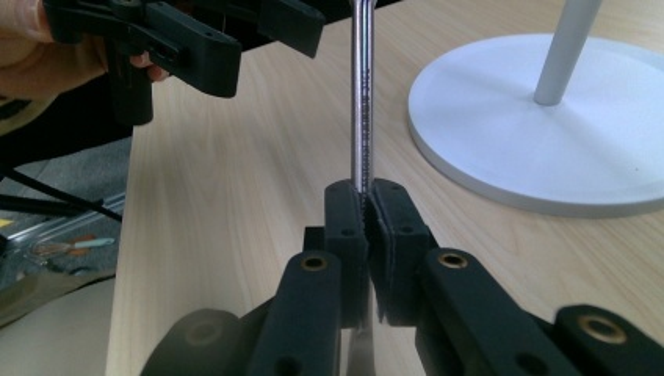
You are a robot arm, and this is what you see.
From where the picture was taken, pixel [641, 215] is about 194 mm away.
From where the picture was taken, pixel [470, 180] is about 223 mm away.
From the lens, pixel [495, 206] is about 215 mm away.
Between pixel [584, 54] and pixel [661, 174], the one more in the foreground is pixel [661, 174].
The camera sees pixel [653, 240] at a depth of 183 mm.
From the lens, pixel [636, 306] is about 163 mm away.
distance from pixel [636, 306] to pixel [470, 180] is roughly 102 mm
